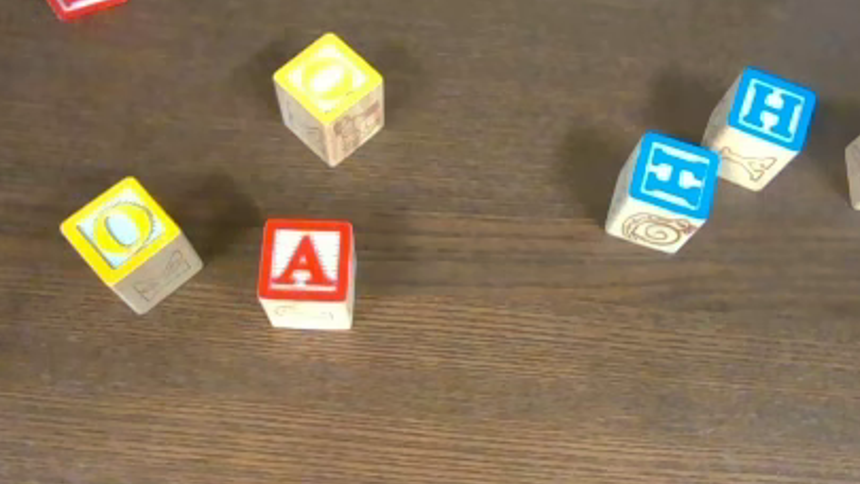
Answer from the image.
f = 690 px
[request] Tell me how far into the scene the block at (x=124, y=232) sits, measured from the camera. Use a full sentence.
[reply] Relative to the camera, the block at (x=124, y=232) sits at a depth of 9.2 in.
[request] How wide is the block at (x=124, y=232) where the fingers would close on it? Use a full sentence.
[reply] Measured across, the block at (x=124, y=232) comes to 1.6 in.
